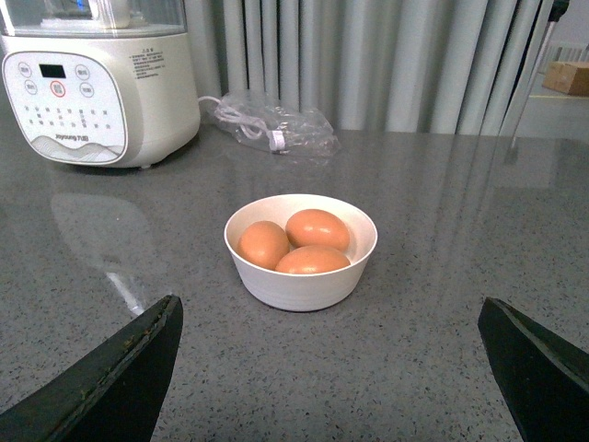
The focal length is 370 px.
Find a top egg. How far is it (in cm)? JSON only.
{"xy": [311, 226], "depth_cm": 30.7}
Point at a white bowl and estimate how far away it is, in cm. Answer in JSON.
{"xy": [281, 290], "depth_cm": 25.3}
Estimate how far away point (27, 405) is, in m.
0.06
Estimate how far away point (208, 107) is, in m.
0.69
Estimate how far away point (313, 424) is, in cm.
20.1
